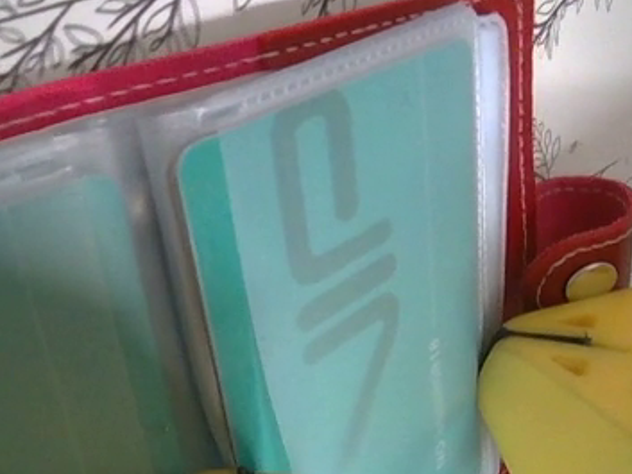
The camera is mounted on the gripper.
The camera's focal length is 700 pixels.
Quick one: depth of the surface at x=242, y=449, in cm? ~8.8 cm
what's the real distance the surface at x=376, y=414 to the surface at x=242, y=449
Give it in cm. ~2.6 cm
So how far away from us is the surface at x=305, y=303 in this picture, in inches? ~3.6 in
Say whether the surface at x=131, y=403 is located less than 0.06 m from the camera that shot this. no
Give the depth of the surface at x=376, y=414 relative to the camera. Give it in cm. ~10.7 cm
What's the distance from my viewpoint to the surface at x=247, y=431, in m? ~0.087 m
